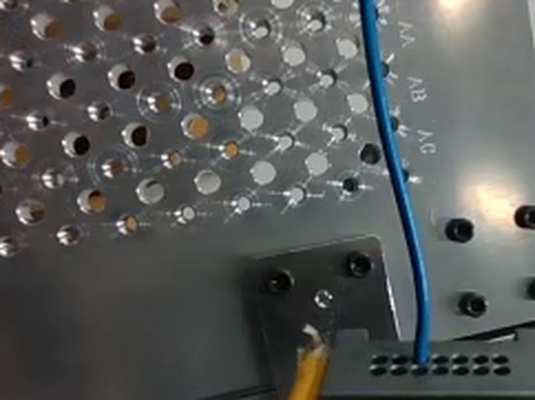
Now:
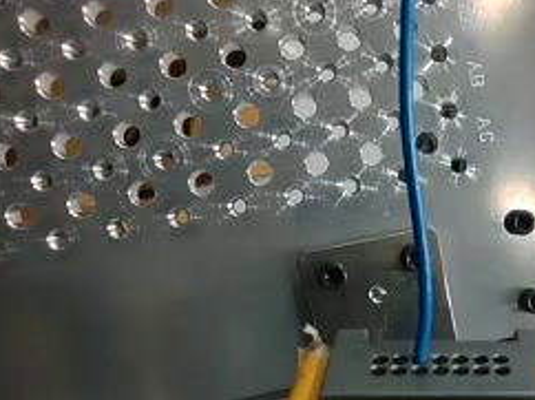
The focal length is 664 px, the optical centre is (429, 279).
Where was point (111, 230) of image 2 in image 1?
[61, 237]
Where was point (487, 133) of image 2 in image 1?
[428, 145]
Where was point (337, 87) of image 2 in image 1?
[282, 100]
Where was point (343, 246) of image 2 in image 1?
[290, 252]
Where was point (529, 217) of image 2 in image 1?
[468, 225]
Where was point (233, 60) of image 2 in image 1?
[181, 73]
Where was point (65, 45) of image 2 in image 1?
[13, 56]
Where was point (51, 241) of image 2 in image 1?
[1, 248]
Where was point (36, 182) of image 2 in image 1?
out of view
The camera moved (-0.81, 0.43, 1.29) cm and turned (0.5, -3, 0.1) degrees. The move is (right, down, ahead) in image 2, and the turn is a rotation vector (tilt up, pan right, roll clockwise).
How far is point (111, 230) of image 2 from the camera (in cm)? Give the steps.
Match in image 1: (61, 237)
Lens distortion: small
Without the rotation = (61, 237) rotated by (-0.5, 3, -0.1) degrees = (105, 244)
Disparity in y = 244 − 230 = 14 px
Pixels from centre = 244 − 279 = -35 px
Depth = (focal length × move down − pixels from centre × move ahead) / disparity = (664 × 0.43 − (-35) × 1.29) / 14 = (285.52 − (-45.15)) / 14 = 330.67 / 14 = 23.6 cm
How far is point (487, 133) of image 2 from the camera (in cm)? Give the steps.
Match in image 1: (428, 145)
Lens distortion: small
Without the rotation = (428, 145) rotated by (-0.5, 3, -0.1) degrees = (463, 151)
Disparity in x = 463 − 487 = -24 px
Pixels from centre = 463 − 429 = 34 px
Depth = (focal length × move right − pixels from centre × move ahead) / disparity = (664 × (-0.81) − 34 × 1.29) / (-24) = (-537.84 − 43.86) / (-24) = -581.7 / (-24) = 24.2 cm
